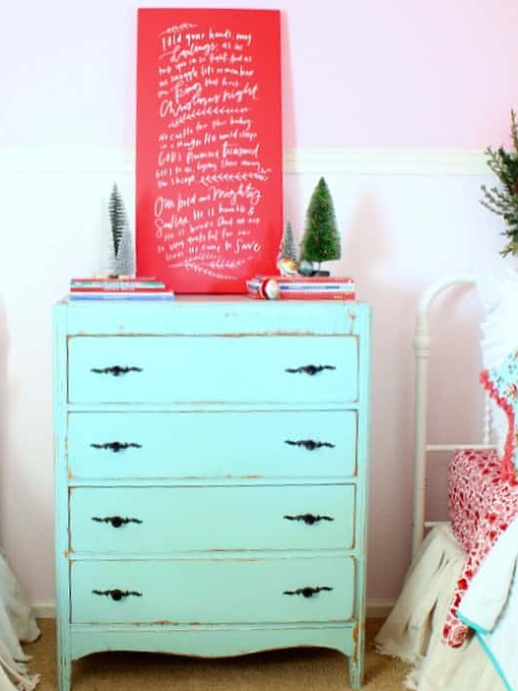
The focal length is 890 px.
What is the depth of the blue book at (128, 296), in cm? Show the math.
Edges: (68, 296), (174, 296)
Real size: about 26.3 cm
Apparent size = 174 - 68 = 106 px
Distance from the camera = focal length * real size / apparent size = 890 * 26.3 / 106 = 220.8 cm
